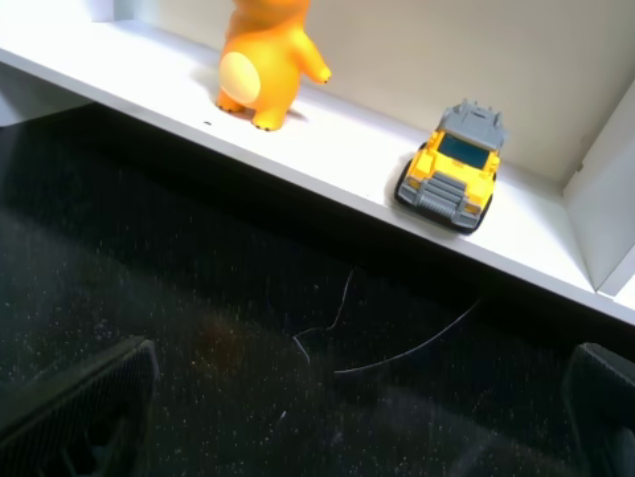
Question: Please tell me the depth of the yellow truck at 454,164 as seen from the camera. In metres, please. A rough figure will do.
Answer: 0.28 metres

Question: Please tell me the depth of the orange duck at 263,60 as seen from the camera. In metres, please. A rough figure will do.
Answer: 0.32 metres

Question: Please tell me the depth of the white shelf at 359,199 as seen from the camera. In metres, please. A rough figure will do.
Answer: 0.31 metres

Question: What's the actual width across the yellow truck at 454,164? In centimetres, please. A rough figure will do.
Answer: 5 centimetres

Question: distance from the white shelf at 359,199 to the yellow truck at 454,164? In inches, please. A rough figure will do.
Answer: 3 inches

